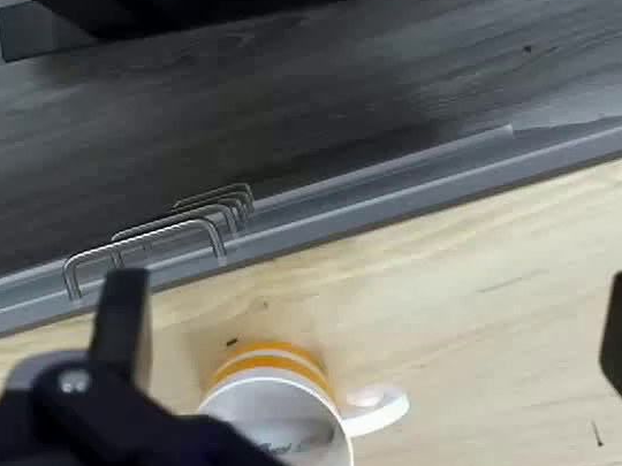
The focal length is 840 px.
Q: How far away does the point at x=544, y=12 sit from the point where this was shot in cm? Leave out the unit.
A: 130
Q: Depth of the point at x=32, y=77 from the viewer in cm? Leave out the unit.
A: 129
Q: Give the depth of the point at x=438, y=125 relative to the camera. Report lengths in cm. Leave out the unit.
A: 131
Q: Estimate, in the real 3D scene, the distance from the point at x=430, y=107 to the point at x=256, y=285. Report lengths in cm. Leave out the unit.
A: 93
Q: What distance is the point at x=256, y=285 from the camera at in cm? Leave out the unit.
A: 43
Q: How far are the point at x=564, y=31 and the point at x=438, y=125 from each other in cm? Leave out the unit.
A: 23
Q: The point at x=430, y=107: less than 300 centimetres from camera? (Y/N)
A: Y
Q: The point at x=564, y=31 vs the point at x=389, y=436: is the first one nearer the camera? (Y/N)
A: N
